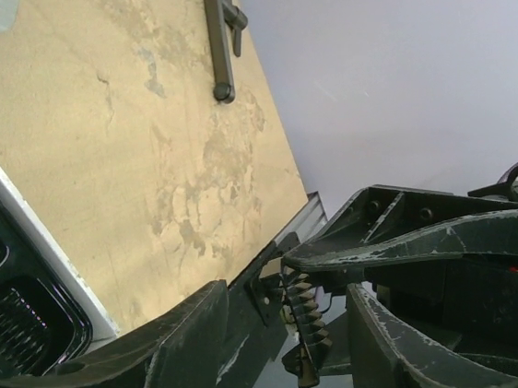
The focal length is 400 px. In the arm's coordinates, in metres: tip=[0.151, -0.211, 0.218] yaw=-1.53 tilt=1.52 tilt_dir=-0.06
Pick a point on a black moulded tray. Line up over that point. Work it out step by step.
Black moulded tray: at (0, 324)
Spot straight below the gripper: (10, 350)
Offset right in the picture ≈ -0.010 m
Offset up in the picture ≈ 0.010 m
Picture right, in the arm's axes = (cos(yaw), sin(yaw)) = (cos(-1.53), sin(-1.53)) = (0.041, -0.999)
Picture up, in the arm's axes = (-sin(yaw), cos(yaw)) = (0.999, 0.041)
Move = offset right × picture right + offset up × picture up = -0.010 × (0.041, -0.999) + 0.010 × (0.999, 0.041) = (0.010, 0.010) m
Goal = tip + move = (0.151, -0.211) + (0.010, 0.010) = (0.161, -0.201) m
Length of the move = √(0.010² + 0.010²) = 0.014 m
Lined up already (within 0.02 m)? 0.014 < 0.02, so yes
